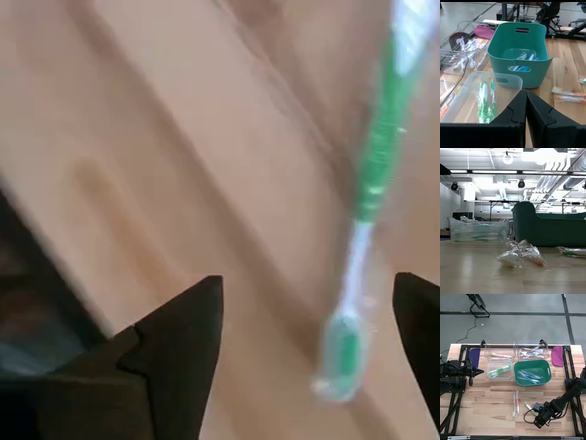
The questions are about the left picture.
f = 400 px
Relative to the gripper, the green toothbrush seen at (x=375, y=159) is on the right.
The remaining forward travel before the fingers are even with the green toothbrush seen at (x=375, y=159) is 4 centimeters.
